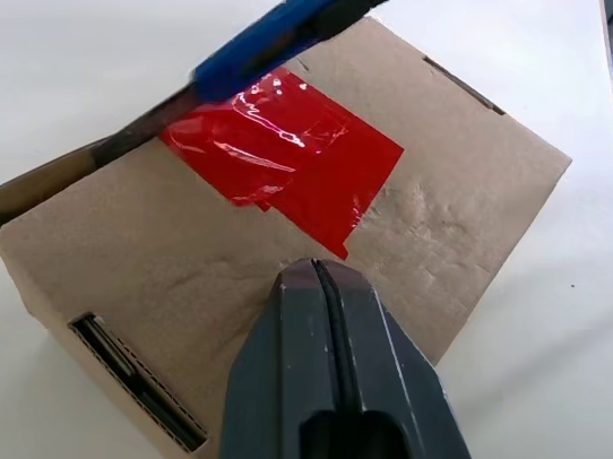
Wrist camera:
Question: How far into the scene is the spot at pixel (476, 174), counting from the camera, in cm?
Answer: approximately 13.7cm

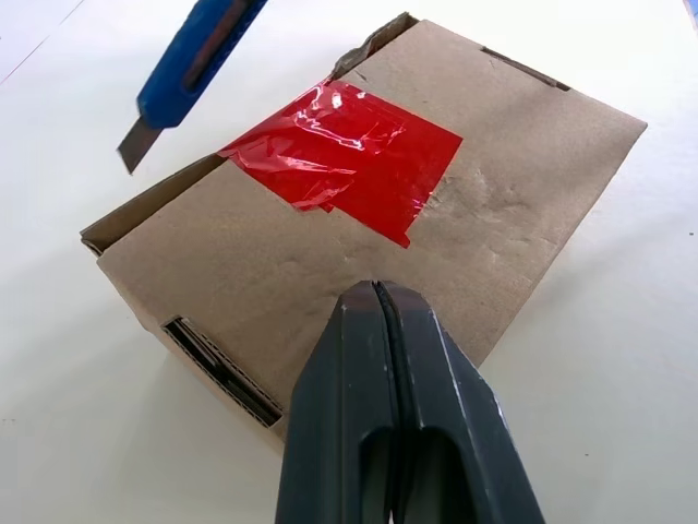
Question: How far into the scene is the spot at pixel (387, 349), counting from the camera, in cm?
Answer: approximately 6.5cm

